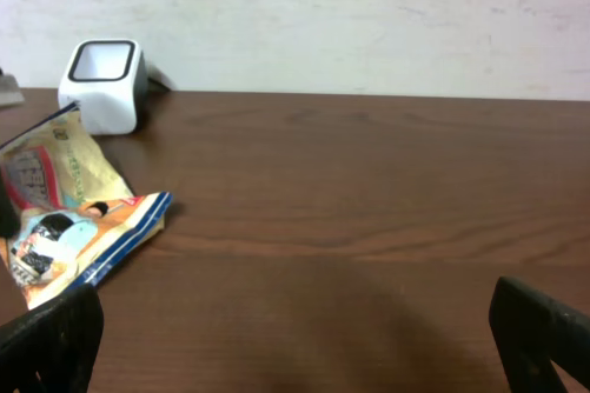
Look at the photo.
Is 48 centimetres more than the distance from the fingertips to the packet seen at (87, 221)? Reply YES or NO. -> YES
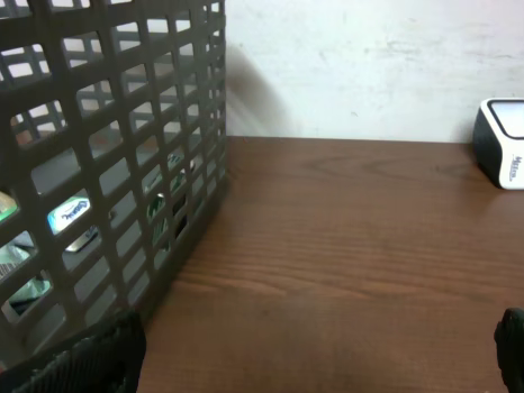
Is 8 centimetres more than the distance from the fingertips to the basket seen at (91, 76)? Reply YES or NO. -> NO
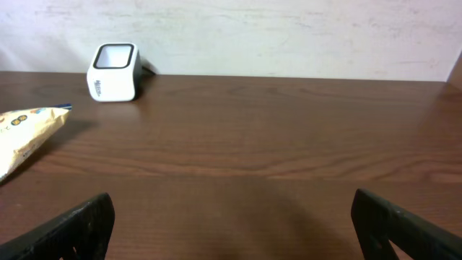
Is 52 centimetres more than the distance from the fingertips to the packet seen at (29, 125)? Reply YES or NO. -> YES
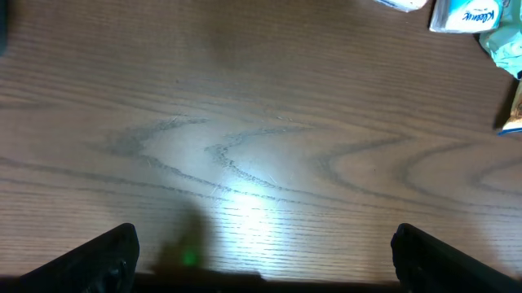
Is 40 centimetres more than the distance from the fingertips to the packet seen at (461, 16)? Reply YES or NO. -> YES
